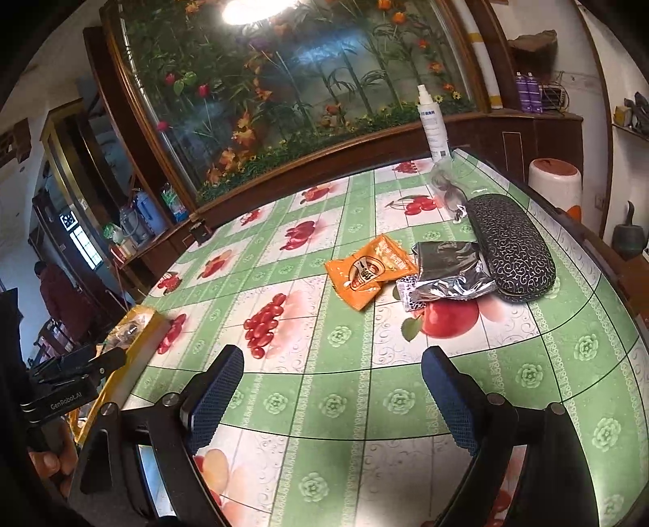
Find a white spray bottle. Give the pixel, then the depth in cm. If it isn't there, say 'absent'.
(x=434, y=126), 39.6 cm
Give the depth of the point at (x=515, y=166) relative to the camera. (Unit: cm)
~93.5 cm
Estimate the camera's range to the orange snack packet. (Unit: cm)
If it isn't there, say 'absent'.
~24.4 cm
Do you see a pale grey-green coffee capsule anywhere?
nope
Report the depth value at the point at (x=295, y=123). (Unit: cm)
~111.7 cm
